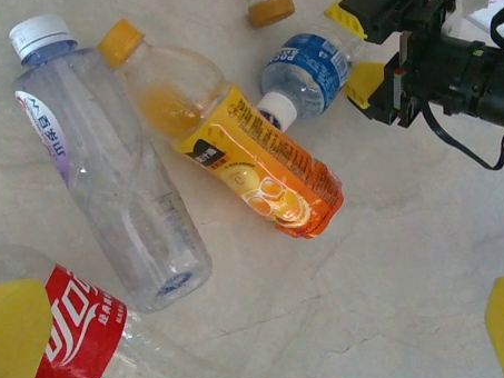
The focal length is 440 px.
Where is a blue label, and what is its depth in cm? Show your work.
Pixel: (310, 52)
Opposite edges: (286, 43), (341, 88)
Size in pixels = sqrt((341 - 286)^2 + (88 - 43)^2) = 71 px
True size ≈ 6.0 cm
Depth = focal length * true size / size in pixels = 440 * 6.0 / 71 = 37.2 cm
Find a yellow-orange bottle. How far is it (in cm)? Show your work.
Pixel: (183, 93)
Opposite edges: (111, 30), (326, 226)
Size in pixels = sqrt((326 - 111)^2 + (226 - 30)^2) = 291 px
True size ≈ 19.9 cm
Depth = focal length * true size / size in pixels = 440 * 19.9 / 291 = 30.1 cm
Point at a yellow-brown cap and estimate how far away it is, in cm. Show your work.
Pixel: (122, 38)
Opposite edges: (106, 59), (133, 27)
Size in pixels = sqrt((133 - 106)^2 + (59 - 27)^2) = 42 px
True size ≈ 2.7 cm
Depth = focal length * true size / size in pixels = 440 * 2.7 / 42 = 28.3 cm
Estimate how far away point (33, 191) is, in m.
0.260
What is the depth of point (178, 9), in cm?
36.1
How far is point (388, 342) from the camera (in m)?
0.411
